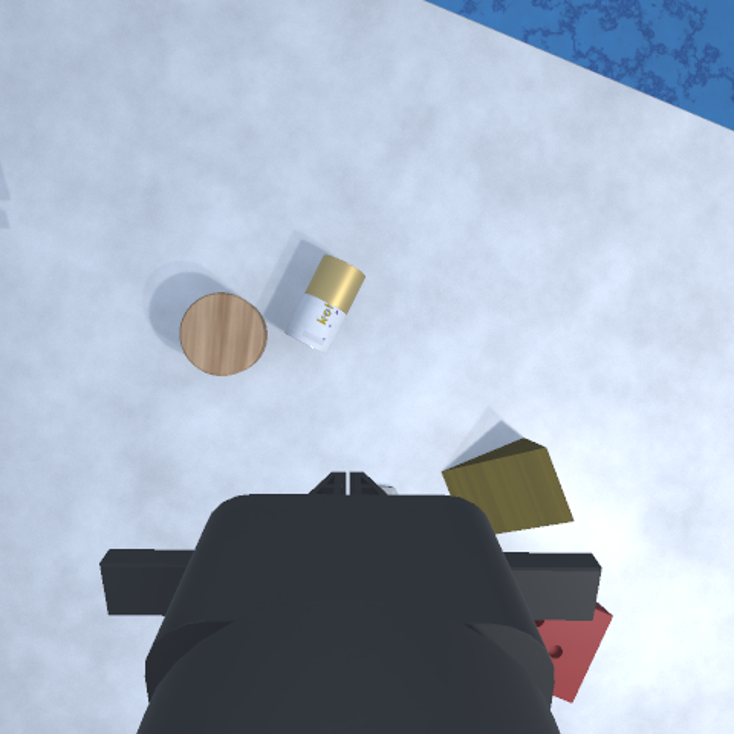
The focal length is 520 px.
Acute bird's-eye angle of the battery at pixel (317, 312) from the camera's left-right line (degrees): 63
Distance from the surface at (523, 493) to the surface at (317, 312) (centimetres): 19.3
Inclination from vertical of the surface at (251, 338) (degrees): 90
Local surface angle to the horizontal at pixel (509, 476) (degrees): 29
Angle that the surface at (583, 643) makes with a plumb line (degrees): 90
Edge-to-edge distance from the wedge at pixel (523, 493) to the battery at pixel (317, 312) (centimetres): 12.5
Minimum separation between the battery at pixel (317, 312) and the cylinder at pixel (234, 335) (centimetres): 1.3
